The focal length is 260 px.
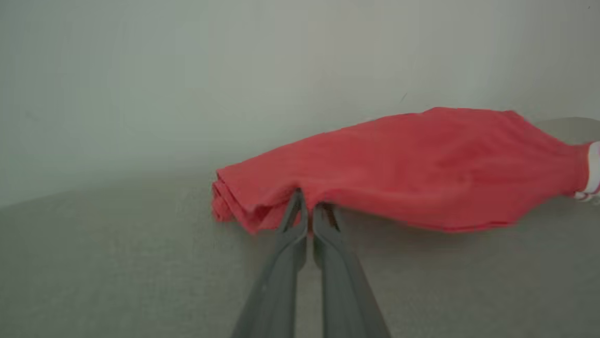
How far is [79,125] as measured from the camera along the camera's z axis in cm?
35.1

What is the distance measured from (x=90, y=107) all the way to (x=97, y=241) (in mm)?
236

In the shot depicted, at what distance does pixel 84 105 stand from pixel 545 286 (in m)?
0.523

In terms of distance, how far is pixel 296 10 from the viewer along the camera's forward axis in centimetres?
32.7

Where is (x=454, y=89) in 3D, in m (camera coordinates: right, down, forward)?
(0.301, -0.156, 0.480)

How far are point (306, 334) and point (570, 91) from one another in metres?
0.849

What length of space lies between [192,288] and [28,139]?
375 mm

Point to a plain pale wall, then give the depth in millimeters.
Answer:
[183,66], 338 millimeters

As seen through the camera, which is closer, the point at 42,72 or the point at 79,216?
the point at 79,216

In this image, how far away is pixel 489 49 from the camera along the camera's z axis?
44.0 centimetres

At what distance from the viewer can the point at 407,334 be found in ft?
0.487

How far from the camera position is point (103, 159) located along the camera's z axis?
392 millimetres

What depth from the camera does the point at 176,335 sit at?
0.148 meters

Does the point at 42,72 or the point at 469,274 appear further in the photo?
the point at 42,72

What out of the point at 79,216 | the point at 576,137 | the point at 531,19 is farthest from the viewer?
the point at 531,19

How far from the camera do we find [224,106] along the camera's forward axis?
38.7 centimetres

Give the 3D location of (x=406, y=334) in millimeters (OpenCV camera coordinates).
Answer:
(64, 99, 148)

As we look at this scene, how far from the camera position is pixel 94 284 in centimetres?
17.1
